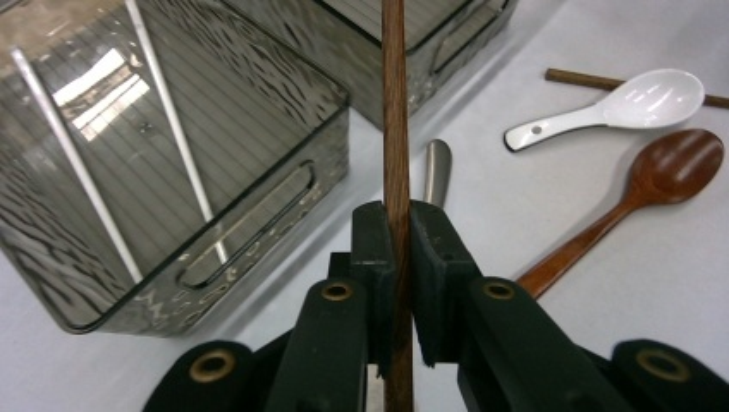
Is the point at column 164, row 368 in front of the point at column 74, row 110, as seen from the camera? yes
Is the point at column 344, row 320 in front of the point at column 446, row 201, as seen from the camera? yes
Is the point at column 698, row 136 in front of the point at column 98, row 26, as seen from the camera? yes
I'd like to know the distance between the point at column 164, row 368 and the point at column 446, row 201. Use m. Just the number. 0.192
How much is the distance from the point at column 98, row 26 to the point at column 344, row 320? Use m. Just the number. 0.345
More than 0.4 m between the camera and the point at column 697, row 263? no
